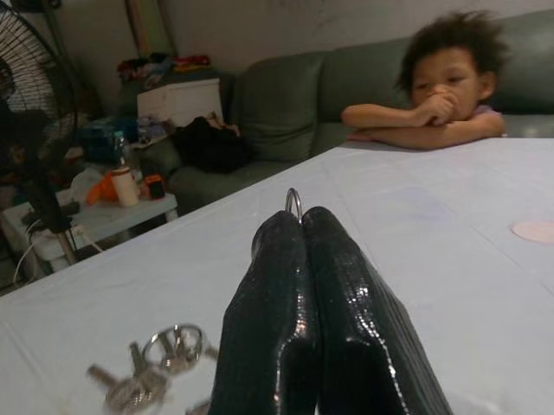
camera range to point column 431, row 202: 440 millimetres.
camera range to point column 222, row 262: 360 millimetres.
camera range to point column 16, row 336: 286 millimetres.
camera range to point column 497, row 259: 311 millimetres.
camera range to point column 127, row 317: 293 millimetres.
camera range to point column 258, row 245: 85 millimetres.
